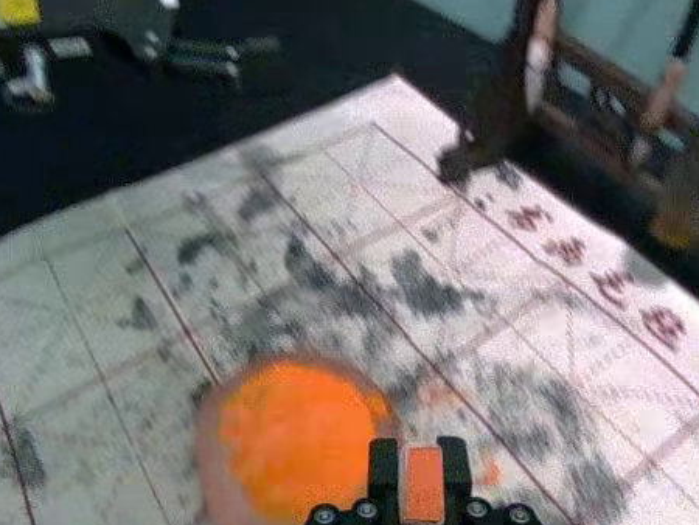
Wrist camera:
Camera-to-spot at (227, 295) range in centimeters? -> Approximately 36.3 cm.
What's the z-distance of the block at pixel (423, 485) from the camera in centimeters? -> The depth is 14.9 cm.
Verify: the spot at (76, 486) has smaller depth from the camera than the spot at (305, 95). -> yes
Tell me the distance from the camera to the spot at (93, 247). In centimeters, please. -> About 39.3 cm.
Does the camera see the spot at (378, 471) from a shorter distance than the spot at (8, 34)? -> yes
